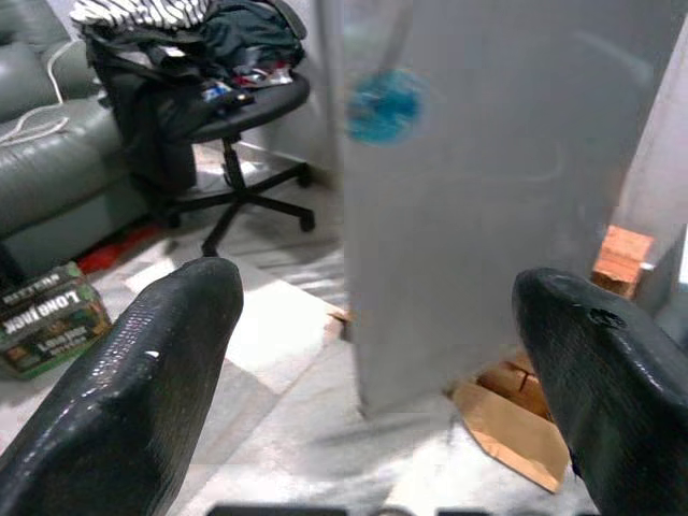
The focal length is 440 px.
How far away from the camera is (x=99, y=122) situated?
48.15 inches

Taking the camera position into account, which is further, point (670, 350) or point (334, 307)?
point (334, 307)

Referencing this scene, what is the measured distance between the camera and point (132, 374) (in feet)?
0.194

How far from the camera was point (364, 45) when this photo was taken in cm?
35.0

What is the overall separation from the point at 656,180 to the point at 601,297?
1.052 meters

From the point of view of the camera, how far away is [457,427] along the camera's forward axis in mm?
852

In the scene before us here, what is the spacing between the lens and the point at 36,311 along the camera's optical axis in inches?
40.21

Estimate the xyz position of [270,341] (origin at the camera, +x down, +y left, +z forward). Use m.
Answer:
(0.202, 0.188, 1.050)

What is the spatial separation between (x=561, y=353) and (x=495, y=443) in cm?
82.3

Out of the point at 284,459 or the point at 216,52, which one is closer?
the point at 284,459

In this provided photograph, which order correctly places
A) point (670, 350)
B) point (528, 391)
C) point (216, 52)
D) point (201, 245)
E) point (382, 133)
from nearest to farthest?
point (670, 350) < point (382, 133) < point (528, 391) < point (216, 52) < point (201, 245)

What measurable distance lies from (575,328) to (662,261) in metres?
1.015

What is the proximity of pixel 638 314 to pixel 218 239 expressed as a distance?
4.266 ft

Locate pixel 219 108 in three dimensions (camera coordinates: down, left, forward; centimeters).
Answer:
(-35.9, 31.0, 104.7)

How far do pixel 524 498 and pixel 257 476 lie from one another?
0.477 metres

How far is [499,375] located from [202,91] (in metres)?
0.908

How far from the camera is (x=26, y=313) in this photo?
3.340ft

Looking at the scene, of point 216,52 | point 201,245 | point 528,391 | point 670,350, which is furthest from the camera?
point 201,245

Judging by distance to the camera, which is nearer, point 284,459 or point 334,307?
point 284,459

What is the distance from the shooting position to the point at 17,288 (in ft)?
3.544

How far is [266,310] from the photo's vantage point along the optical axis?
112.9 centimetres

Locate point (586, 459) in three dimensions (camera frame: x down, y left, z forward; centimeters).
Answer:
(3.5, -4.1, 7.4)

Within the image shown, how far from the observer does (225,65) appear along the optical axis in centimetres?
109.4
